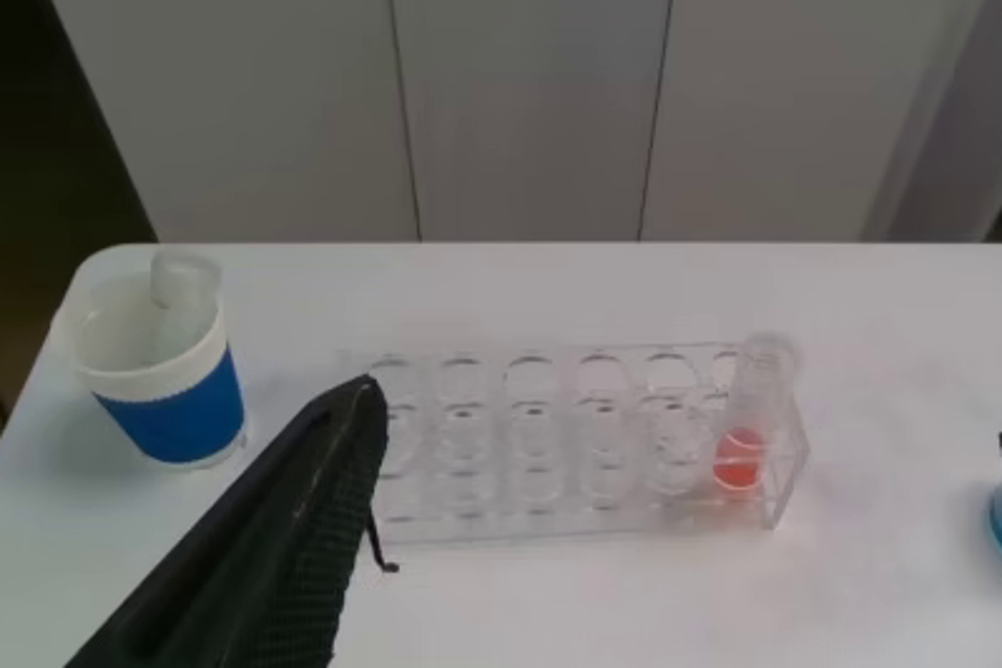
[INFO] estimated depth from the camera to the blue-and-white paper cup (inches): 16
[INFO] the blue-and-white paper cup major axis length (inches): 4
